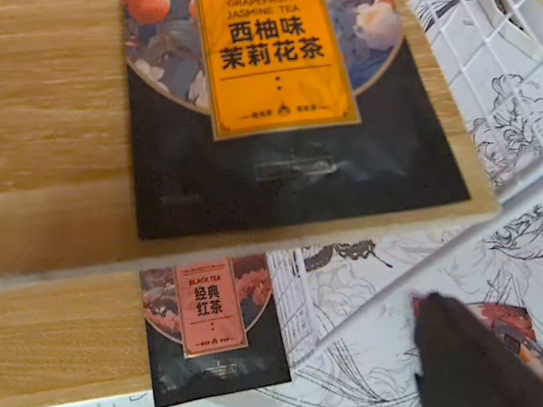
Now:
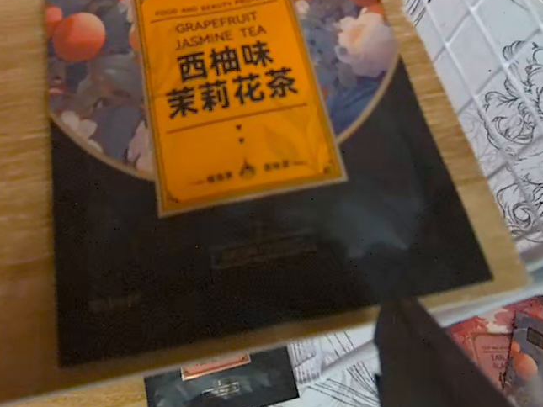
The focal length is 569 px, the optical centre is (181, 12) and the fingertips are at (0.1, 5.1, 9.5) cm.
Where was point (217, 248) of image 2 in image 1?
[259, 166]
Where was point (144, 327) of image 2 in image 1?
[202, 218]
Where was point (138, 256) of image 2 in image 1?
[197, 168]
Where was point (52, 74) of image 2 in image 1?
[127, 31]
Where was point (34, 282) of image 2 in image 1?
[115, 182]
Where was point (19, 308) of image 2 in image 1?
[103, 199]
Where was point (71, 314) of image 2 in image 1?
[146, 205]
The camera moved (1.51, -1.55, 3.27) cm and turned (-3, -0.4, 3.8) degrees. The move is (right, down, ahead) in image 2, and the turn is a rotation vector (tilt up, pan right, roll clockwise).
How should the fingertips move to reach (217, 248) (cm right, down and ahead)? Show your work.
Same point in image 1: (259, 166)
Lens distortion: small
Without the rotation = (259, 166) rotated by (3, 0.4, -3.8) degrees = (271, 129)
Shift in y = 129 − 248 = -119 px
Pixels from centre = 129 − 12 = 117 px
Depth = (focal length × move down − pixels from centre × move ahead) ÷ shift = (569 × (-1.55) − 117 × 3.27) ÷ (-119) = (-881.95 − 382.59) ÷ (-119) = -1264.54 ÷ (-119) = 10.6 cm
Right of the camera ≈ 0.7 cm
Down from the camera ≈ 4.1 cm
From the fingertips = (right, down, depth) − fingertips = (0.7, 4.1, 10.6) − (0.1, 5.1, 9.5) = (0.6, -1.0, 1.1) cm
Would closing now pinch that exact spot? maybe
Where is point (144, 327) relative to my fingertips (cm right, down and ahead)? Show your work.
Same point in image 1: (202, 218)
Lens distortion: small
Without the rotation = (202, 218) rotated by (3, 0.4, -3.8) degrees = (218, 183)
Shift in y = 183 − 327 = -144 px
Pixels from centre = 183 − 12 = 171 px
Depth = (focal length × move down − pixels from centre × move ahead) ÷ shift = (569 × (-1.55) − 171 × 3.27) ÷ (-144) = (-881.95 − 559.17) ÷ (-144) = -1441.12 ÷ (-144) = 10.0 cm
Right of the camera ≈ -0.7 cm
Down from the camera ≈ 5.2 cm
From the fingertips = (right, down, depth) − fingertips = (-0.7, 5.2, 10.0) − (0.1, 5.1, 9.5) = (-0.8, 0.1, 0.5) cm
Would closing now pinch that exact spot? yes
